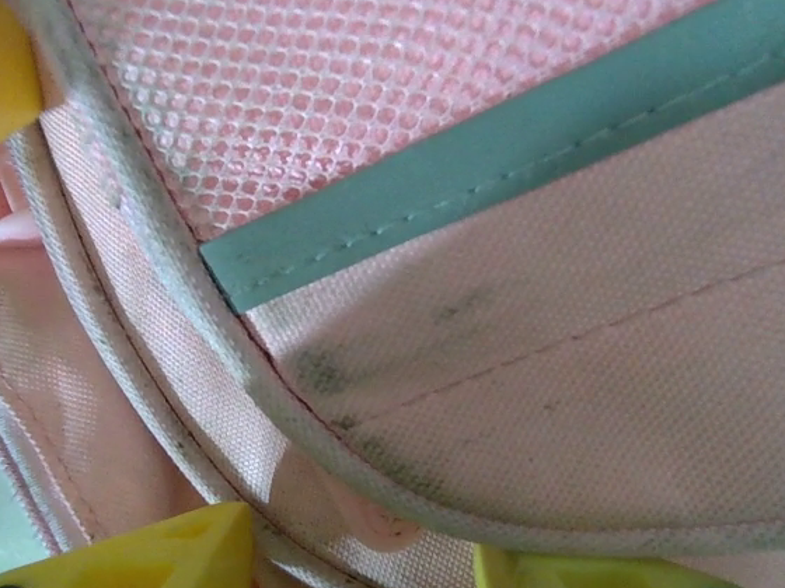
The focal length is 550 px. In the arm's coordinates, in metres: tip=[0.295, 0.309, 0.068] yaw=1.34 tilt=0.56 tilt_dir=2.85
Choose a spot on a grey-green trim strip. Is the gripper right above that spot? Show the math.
Grey-green trim strip: at (733, 48)
Going straight down, the gripper lands at: (363, 531)
Gap right in the picture: about 0.040 m
Gap up in the picture: about 0.063 m
Picture right, in the arm's axes = (cos(yaw), sin(yaw)) = (cos(1.34), sin(1.34)) = (0.229, 0.973)
Picture up, in the arm's axes = (-sin(yaw), cos(yaw)) = (-0.973, 0.229)
Move = gap right * picture right + gap up * picture up = 0.040 * (0.229, 0.973) + 0.063 * (-0.973, 0.229) = (-0.052, 0.053) m
Goal = tip + move = (0.295, 0.309) + (-0.052, 0.053) = (0.243, 0.362) m
Distance to move = sqrt((-0.052)^2 + 0.053^2) = 0.074 m
Lined up (within 0.02 m)? 0.074 >= 0.02, so no
